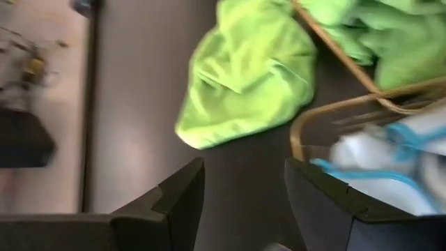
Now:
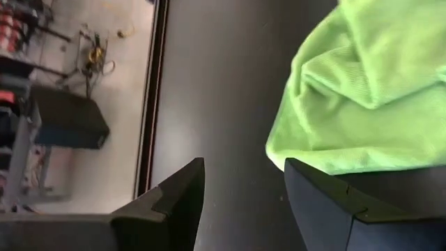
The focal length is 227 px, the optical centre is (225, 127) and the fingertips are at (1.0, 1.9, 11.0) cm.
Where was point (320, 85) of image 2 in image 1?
[209, 80]
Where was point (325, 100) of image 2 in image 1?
[214, 90]
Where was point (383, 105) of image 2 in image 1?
[244, 90]
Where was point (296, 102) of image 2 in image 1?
[194, 93]
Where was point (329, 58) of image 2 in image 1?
[213, 60]
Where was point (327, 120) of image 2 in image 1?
[217, 104]
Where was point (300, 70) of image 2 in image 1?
[196, 71]
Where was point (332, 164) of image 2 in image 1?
[217, 134]
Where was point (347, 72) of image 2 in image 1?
[223, 69]
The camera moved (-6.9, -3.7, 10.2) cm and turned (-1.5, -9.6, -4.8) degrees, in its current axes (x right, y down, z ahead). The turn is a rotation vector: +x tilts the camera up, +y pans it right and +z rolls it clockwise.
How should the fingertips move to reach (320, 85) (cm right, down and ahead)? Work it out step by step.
In image 1: (209, 80)
Lens distortion: small
Without the rotation = (209, 80) rotated by (1.5, 9.6, 4.8) degrees = (251, 74)
Parallax in x = 251 - 320 = -69 px
Pixels from centre = 251 - 225 = 26 px
Depth = (focal length * move right - pixels from centre * move ahead) / parallax = (227 * (-6.9) - 26 * 10.2) / (-69) = (-1566.3 - 265.2) / (-69) = -1831.5 / (-69) = 26.5 cm
Right of the camera = (x - centre x) * depth / focal length = (320 - 225) * 26.5 / 227 = 11.1 cm
Down from the camera = (y - centre y) * depth / focal length = (85 - 127) * 26.5 / 227 = -4.9 cm
Offset = (right, down, depth) - fingertips = (11.1, -4.9, 26.5) - (1.0, 1.9, 11.0) = (10.1, -6.8, 15.5) cm
Would closing now pinch that exact spot? no
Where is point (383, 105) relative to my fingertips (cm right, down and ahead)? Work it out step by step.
In image 1: (244, 90)
Lens distortion: small
Without the rotation = (244, 90) rotated by (1.5, 9.6, 4.8) degrees = (287, 86)
Parallax in x = 287 - 383 = -96 px
Pixels from centre = 287 - 225 = 62 px
Depth = (focal length * move right - pixels from centre * move ahead) / parallax = (227 * (-6.9) - 62 * 10.2) / (-96) = (-1566.3 - 632.4) / (-96) = -2198.7 / (-96) = 22.9 cm
Right of the camera ≈ 16.2 cm
Down from the camera ≈ -2.3 cm
Offset = (right, down, depth) - fingertips = (16.2, -2.3, 22.9) - (1.0, 1.9, 11.0) = (15.2, -4.2, 11.9) cm
Would closing now pinch that exact spot? no
